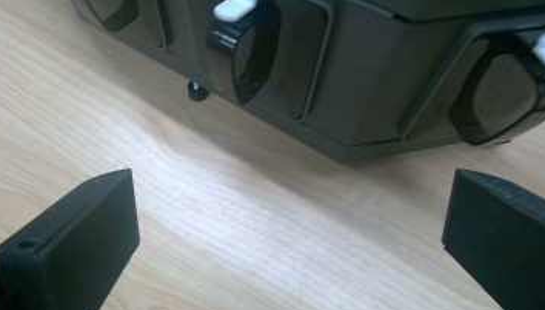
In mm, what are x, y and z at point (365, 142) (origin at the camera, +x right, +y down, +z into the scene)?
(54, -7, 197)

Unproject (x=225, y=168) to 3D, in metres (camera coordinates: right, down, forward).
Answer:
(-0.033, 0.010, 0.235)

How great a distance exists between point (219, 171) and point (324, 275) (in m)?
0.097

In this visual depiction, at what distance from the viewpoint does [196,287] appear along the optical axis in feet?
0.645

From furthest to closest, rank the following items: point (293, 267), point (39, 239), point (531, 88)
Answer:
point (293, 267) > point (531, 88) > point (39, 239)

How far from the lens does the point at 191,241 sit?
8.26 inches

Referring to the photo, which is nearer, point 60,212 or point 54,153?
point 60,212

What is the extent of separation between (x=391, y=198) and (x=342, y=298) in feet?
0.247

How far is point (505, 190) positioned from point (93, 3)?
0.749 ft

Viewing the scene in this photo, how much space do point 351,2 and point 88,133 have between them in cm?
20.9

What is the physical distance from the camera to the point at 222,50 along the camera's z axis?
14.9 cm

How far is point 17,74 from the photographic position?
0.877 ft

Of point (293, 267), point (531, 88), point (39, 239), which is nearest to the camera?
point (39, 239)

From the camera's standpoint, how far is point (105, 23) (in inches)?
8.53

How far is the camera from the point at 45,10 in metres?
0.302

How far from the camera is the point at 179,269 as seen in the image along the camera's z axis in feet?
0.660

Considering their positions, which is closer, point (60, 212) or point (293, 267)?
point (60, 212)

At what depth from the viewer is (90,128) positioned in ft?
0.811

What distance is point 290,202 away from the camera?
0.738ft

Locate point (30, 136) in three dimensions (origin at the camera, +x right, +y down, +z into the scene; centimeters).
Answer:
(-18.1, -1.4, 24.2)

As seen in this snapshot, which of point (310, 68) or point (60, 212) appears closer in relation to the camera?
point (60, 212)

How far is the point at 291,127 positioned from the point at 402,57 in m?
0.091

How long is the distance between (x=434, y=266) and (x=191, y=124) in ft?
0.626
